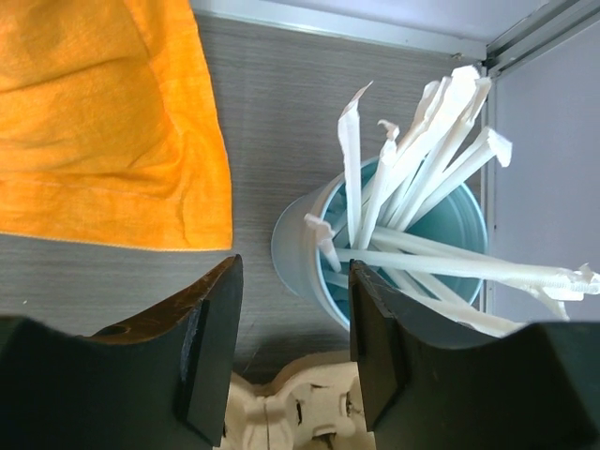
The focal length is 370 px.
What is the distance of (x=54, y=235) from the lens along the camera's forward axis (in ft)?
0.98

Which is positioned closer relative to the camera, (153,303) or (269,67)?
(153,303)

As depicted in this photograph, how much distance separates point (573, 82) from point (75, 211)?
0.47 metres

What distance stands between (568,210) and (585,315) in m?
0.10

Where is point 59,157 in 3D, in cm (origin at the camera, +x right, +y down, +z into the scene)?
(-17.2, -4.7, 25.9)

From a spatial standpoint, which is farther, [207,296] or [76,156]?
[76,156]

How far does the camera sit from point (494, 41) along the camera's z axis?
42.2 cm

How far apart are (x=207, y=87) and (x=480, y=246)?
0.23 m

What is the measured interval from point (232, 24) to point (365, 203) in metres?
0.24

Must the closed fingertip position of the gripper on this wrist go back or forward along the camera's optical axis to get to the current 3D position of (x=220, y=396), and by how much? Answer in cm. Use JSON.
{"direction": "back", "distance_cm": 4.0}

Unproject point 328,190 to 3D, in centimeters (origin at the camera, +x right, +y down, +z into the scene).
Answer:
(1.5, -1.8, 20.0)

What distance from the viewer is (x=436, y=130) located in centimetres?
16.5

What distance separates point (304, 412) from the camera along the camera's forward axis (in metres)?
0.31

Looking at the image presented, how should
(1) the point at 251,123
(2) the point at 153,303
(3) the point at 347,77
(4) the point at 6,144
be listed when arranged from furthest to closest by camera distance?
(3) the point at 347,77
(1) the point at 251,123
(2) the point at 153,303
(4) the point at 6,144

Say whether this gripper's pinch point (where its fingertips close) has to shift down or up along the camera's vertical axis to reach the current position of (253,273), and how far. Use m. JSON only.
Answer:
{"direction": "down", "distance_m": 0.027}

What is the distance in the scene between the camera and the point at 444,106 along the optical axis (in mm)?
153

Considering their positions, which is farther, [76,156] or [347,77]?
[347,77]

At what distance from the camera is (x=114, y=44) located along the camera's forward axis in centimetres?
23.0

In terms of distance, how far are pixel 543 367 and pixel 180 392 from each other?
64 mm

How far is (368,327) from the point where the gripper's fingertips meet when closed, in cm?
5.2

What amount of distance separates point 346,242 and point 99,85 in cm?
19.7

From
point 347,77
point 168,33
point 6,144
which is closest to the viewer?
point 6,144

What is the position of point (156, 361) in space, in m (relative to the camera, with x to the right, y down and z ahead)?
(-0.024, 0.023, 0.061)

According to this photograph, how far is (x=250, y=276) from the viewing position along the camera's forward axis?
336 mm

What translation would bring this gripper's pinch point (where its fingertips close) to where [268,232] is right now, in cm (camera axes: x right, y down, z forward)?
(-2.8, -1.0, 19.2)

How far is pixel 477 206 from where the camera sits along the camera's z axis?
214mm

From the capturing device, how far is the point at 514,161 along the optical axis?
1.360 feet
